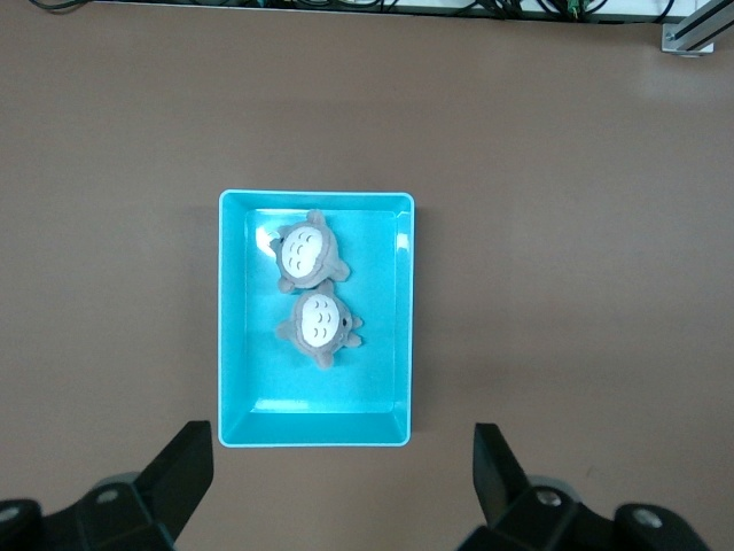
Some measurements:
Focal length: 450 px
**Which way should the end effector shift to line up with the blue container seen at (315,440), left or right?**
left

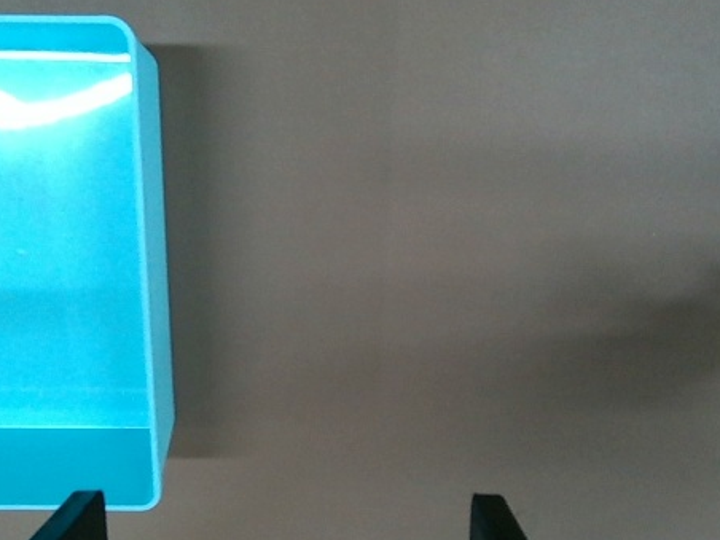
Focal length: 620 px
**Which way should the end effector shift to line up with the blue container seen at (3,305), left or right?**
left

